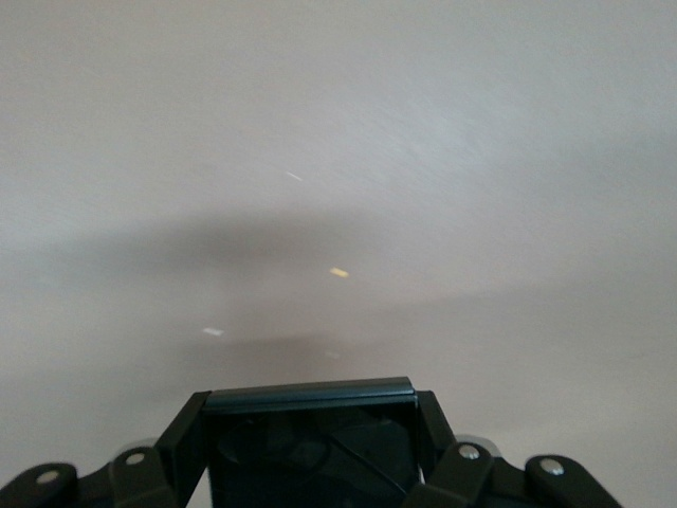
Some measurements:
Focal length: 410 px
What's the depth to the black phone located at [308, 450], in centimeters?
Roughly 13.6 centimeters.
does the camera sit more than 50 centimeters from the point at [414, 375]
No
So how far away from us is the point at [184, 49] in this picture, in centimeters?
Around 21.5 centimeters.
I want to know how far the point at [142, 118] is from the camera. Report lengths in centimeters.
I'd say 22.0 centimeters.
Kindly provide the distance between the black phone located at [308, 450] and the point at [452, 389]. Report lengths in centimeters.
Just about 13.7 centimeters.
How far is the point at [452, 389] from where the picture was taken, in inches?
The point at [452, 389] sits about 9.7 inches away.
